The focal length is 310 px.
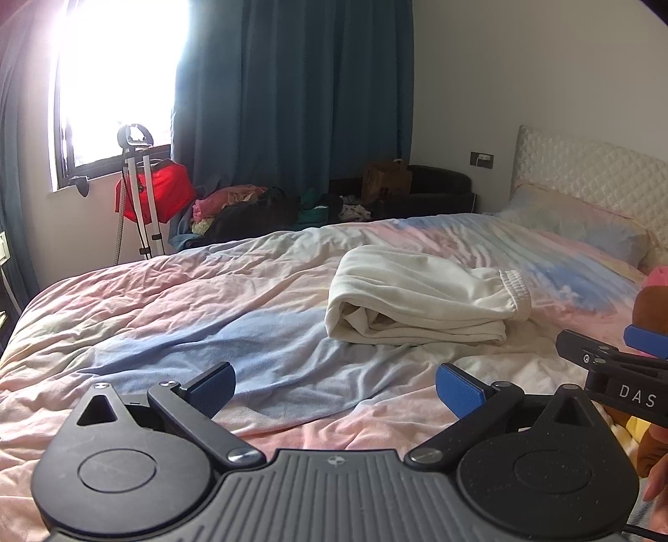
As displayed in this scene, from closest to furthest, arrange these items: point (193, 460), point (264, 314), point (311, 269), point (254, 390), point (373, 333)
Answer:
point (193, 460)
point (254, 390)
point (373, 333)
point (264, 314)
point (311, 269)

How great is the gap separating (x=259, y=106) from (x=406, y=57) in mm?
1161

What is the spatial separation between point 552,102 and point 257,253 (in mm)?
1522

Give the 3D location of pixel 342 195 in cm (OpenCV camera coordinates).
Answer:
(3.4, -63.6, 200.1)

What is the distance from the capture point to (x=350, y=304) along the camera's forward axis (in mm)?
471

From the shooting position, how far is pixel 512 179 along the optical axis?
4.331 ft

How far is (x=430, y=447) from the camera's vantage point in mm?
64

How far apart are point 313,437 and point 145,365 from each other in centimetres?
29.8

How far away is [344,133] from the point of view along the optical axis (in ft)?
6.114

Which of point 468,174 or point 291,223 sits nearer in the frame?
point 291,223

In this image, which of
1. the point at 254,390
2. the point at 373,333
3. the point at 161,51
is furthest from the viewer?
the point at 161,51

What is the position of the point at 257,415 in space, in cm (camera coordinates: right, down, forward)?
(-9.3, 14.5, 33.5)

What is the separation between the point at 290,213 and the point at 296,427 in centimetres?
123.7

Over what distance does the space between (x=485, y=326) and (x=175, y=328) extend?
0.512m

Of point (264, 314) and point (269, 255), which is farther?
point (269, 255)

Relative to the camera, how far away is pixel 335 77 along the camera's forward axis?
1666 mm

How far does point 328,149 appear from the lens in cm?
182.1

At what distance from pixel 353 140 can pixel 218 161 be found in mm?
899

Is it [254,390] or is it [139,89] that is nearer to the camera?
[254,390]

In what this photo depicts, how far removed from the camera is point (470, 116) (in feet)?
5.051

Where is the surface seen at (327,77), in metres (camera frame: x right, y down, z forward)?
(-0.062, -1.343, 1.612)

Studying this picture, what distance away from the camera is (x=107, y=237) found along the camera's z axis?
146.7 centimetres

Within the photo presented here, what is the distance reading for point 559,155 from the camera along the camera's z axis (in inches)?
41.22
